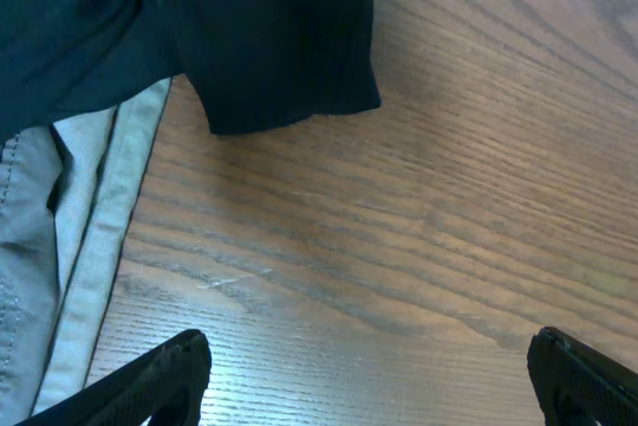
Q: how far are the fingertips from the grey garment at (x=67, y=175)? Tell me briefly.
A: Roughly 15.9cm.
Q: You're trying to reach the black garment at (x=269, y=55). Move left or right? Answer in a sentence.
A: The answer is left.
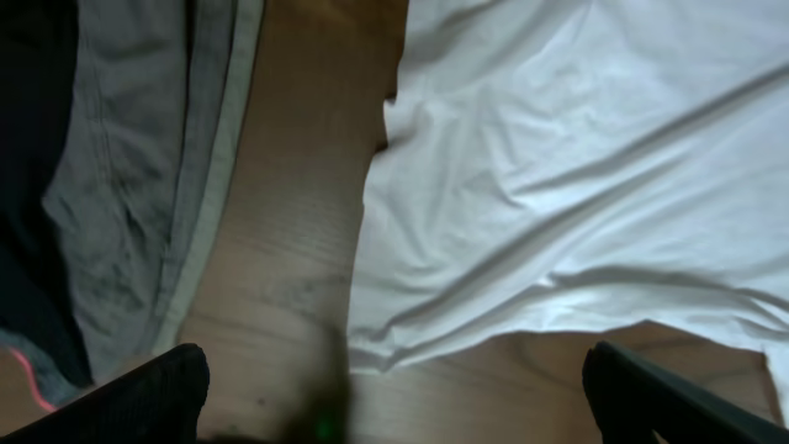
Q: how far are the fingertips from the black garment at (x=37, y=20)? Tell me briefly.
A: Roughly 30.1cm.
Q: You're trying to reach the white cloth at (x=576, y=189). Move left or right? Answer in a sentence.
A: The answer is right.
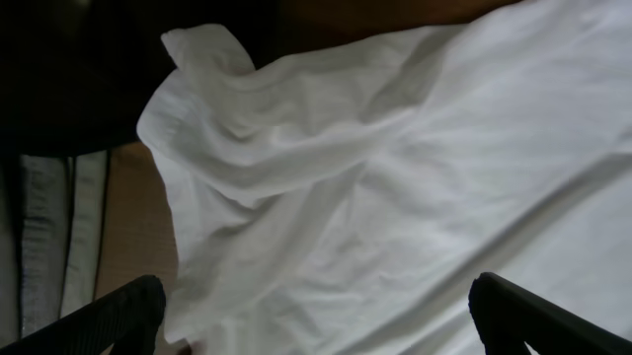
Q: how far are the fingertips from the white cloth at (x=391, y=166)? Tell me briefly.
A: Roughly 14.7cm.
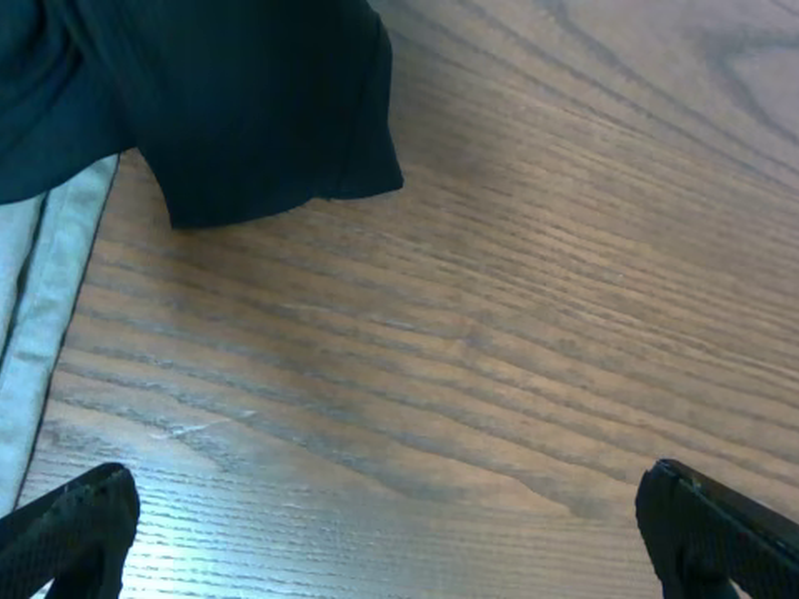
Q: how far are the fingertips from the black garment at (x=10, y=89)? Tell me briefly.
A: Roughly 16.7cm.
